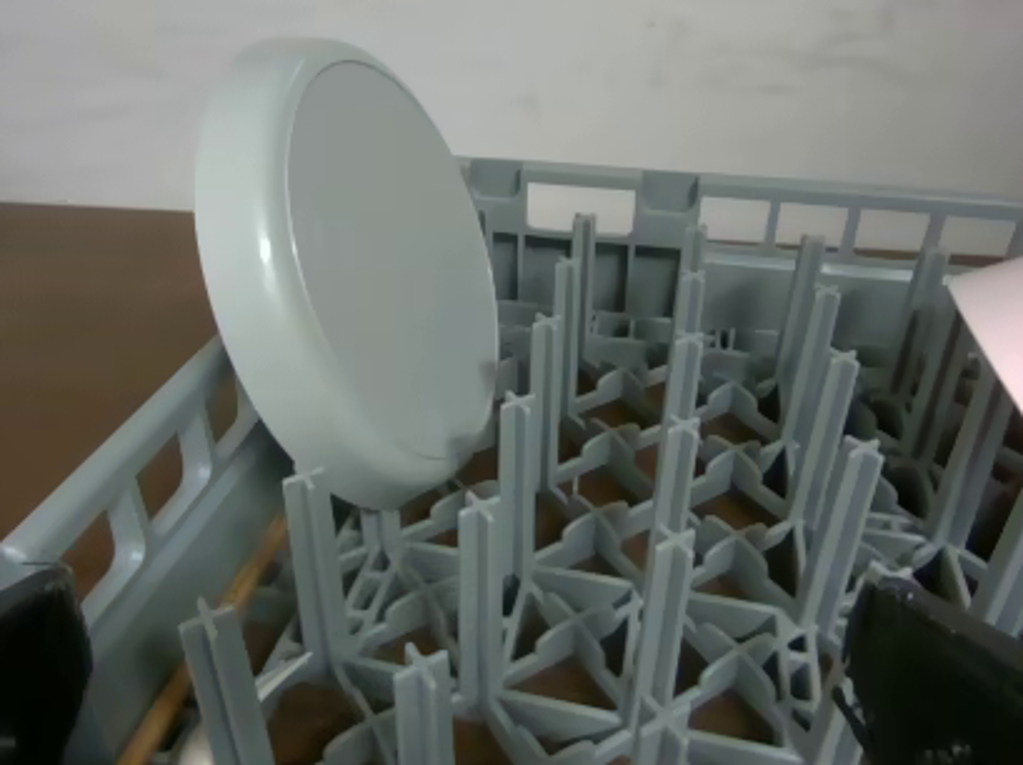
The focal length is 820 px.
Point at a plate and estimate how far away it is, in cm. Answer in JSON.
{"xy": [351, 268], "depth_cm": 27.4}
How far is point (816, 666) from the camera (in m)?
0.265
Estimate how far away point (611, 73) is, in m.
0.570
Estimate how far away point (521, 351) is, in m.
0.451
